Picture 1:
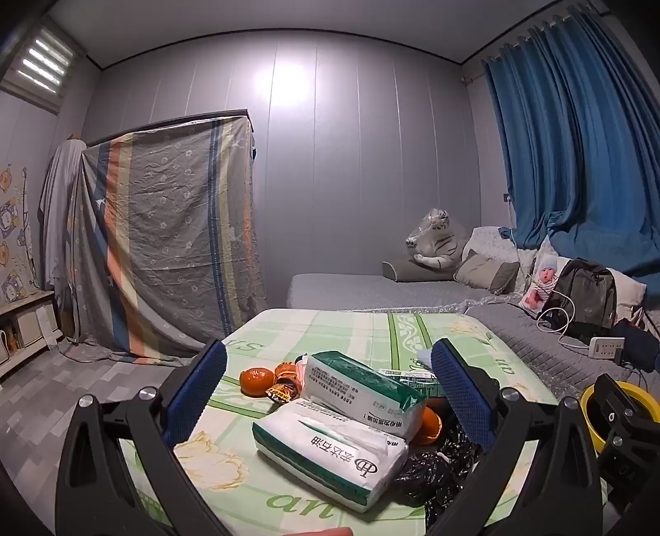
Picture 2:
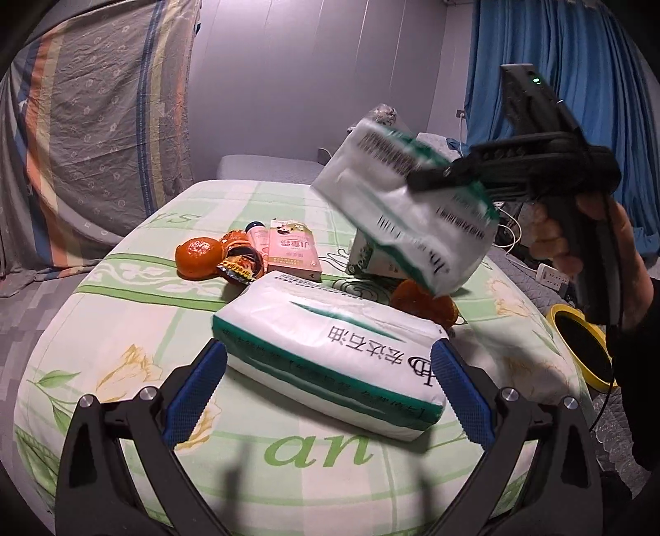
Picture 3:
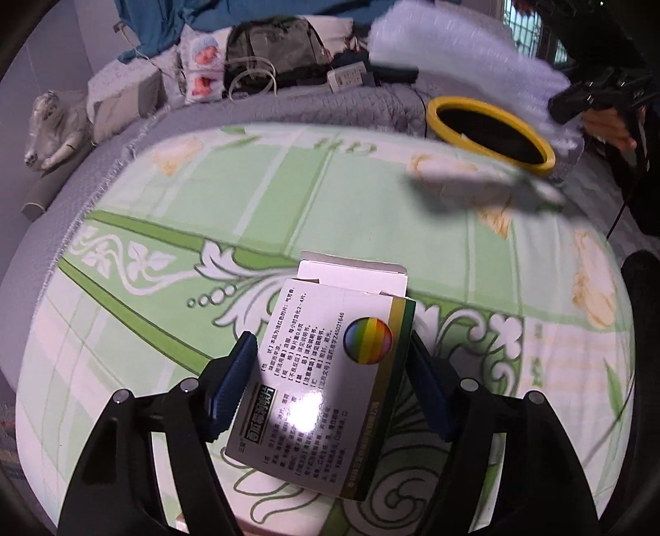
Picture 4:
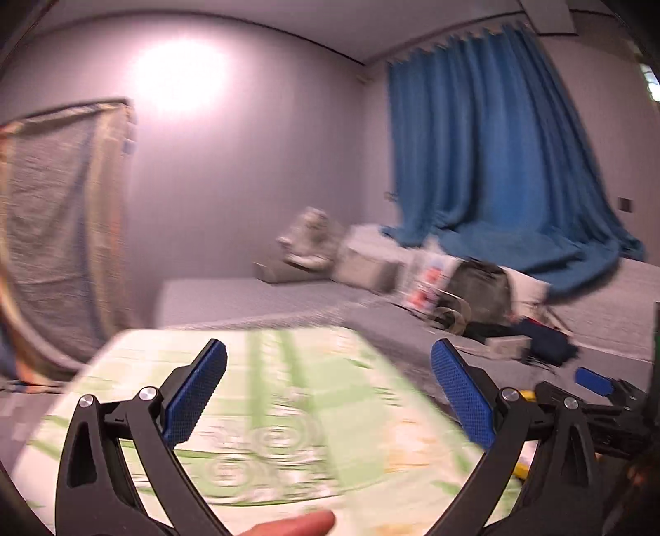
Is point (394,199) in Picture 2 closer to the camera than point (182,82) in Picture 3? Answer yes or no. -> Yes
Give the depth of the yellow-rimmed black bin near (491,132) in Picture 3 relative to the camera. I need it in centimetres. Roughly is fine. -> 44
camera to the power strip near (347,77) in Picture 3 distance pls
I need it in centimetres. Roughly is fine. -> 65
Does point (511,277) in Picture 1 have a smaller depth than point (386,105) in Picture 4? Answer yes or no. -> Yes
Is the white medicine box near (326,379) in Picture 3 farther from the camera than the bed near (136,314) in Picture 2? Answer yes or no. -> No
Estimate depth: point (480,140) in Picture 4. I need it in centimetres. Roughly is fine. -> 146
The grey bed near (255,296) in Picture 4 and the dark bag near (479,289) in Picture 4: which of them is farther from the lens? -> grey bed
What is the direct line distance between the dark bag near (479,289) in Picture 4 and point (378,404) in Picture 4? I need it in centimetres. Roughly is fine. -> 97
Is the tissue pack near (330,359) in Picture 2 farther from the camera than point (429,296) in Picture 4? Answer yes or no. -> No
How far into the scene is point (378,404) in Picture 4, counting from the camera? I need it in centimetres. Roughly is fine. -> 38
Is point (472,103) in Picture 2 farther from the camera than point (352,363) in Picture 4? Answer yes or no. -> Yes
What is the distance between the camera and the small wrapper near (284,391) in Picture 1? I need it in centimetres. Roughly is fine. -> 35
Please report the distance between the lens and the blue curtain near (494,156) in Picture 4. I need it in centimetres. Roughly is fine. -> 138
